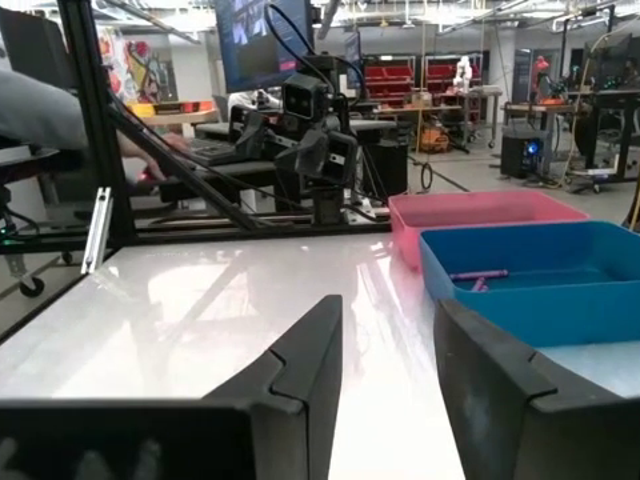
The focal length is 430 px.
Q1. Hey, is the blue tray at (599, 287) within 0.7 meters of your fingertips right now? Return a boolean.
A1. True

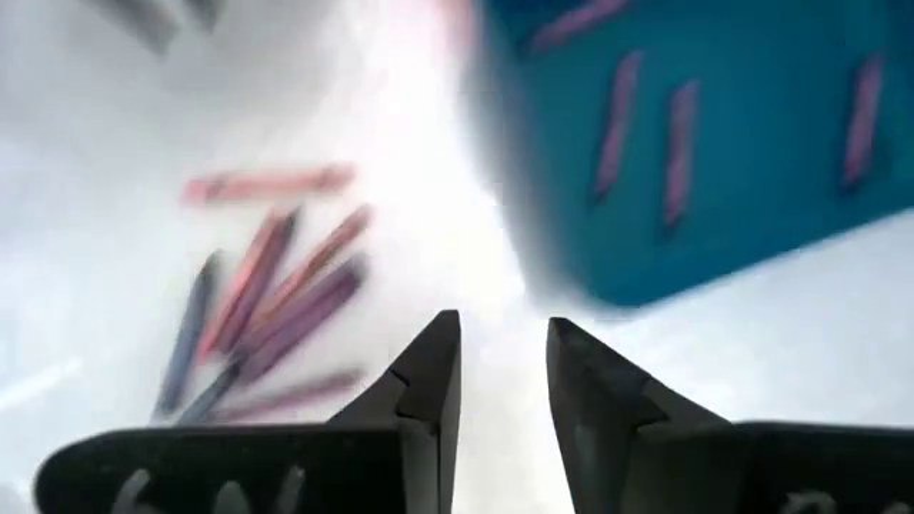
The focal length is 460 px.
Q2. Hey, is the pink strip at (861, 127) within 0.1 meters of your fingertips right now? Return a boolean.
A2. False

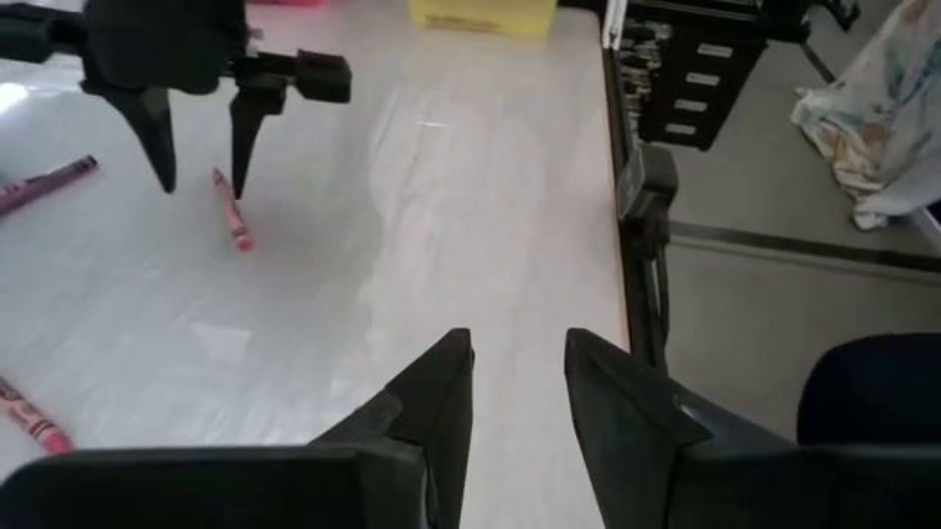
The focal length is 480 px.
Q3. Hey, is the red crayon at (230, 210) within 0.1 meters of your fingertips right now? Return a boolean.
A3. False

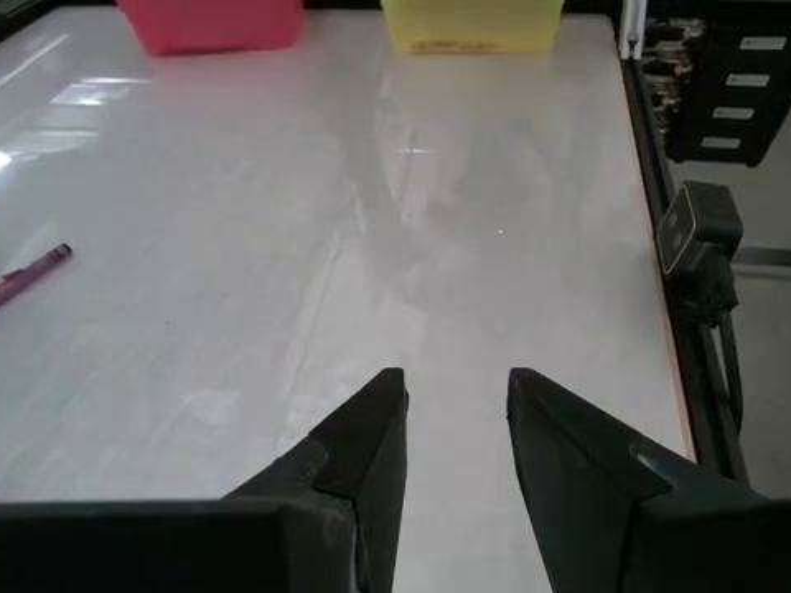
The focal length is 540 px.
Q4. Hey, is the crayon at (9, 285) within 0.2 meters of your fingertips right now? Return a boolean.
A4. False

